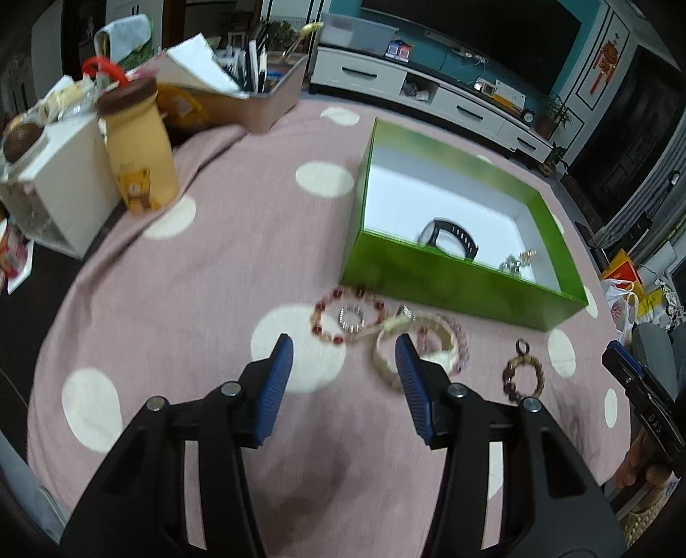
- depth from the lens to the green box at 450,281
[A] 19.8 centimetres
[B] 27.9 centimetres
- [A] 19.8 centimetres
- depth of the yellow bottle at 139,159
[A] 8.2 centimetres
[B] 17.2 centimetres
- [B] 17.2 centimetres
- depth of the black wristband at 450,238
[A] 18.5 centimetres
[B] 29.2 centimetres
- [B] 29.2 centimetres
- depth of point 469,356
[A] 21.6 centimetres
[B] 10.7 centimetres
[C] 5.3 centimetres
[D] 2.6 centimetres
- [A] 21.6 centimetres
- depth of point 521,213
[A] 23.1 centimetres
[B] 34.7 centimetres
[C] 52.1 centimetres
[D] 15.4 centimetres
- [B] 34.7 centimetres
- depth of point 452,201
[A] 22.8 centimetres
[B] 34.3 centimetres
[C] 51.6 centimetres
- [B] 34.3 centimetres
